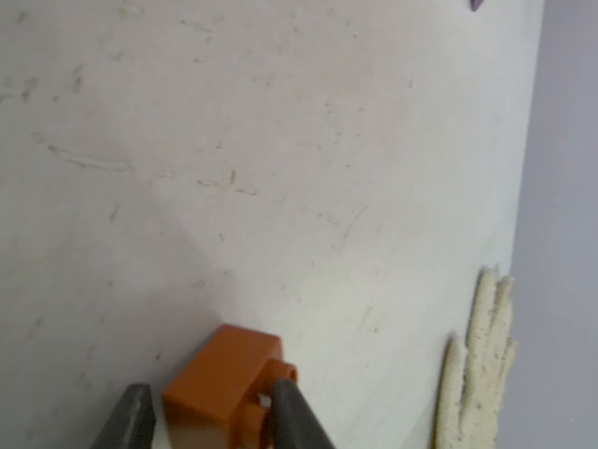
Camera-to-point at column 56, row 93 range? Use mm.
67
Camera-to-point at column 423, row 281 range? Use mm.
247
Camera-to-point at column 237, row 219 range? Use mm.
116
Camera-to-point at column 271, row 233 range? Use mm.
130
